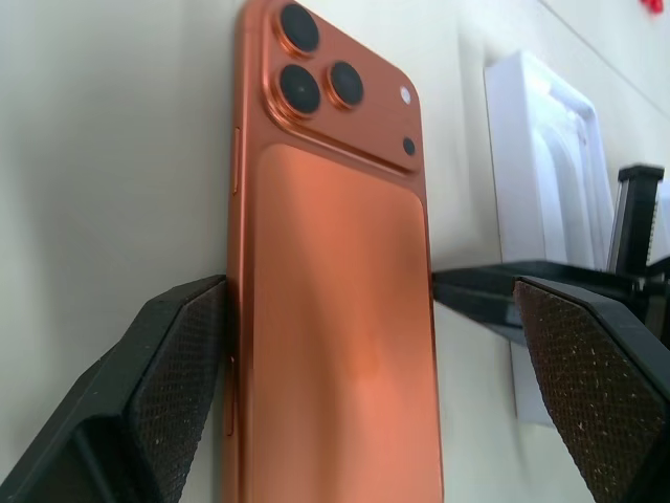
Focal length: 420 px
the depth at point (96,115)?
roughly 8.7 cm
Which is the more faraway one, point (164,197) or point (473,181)?
point (473,181)
how far between point (164,197) and point (599,384)
roughly 9.3 cm
